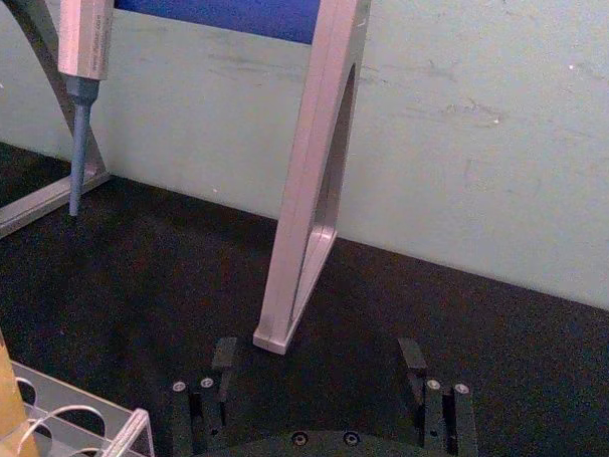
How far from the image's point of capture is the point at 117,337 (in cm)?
28.5

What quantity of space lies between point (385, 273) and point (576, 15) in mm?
253

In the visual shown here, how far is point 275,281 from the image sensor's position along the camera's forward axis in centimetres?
27.7

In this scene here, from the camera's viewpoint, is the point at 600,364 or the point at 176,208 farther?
the point at 176,208

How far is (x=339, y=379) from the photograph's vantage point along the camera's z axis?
0.281m

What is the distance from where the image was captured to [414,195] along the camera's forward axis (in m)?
0.391

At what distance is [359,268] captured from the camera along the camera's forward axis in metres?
0.388

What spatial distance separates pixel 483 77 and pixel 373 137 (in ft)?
0.340

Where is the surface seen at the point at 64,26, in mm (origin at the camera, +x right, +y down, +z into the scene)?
(-145, -122, 233)

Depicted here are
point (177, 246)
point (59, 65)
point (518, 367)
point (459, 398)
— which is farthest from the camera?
point (177, 246)

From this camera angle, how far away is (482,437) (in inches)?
10.09

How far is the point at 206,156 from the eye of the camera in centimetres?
44.4

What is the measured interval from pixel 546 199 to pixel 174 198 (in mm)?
384

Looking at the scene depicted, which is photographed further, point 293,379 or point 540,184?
point 540,184

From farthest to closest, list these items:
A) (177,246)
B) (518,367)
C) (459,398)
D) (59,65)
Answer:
(177,246)
(518,367)
(59,65)
(459,398)

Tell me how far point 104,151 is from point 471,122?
1.361 ft

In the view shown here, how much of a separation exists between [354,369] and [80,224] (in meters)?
0.300

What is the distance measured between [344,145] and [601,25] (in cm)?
20.3

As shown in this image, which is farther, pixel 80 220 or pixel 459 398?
pixel 80 220

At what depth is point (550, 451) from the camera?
254 millimetres

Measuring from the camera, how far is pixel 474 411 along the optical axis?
0.272 m

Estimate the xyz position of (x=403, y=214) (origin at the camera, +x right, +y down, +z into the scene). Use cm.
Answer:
(10.1, -1.4, 40.4)

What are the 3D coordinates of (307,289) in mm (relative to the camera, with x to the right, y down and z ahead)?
(2, 52, 336)
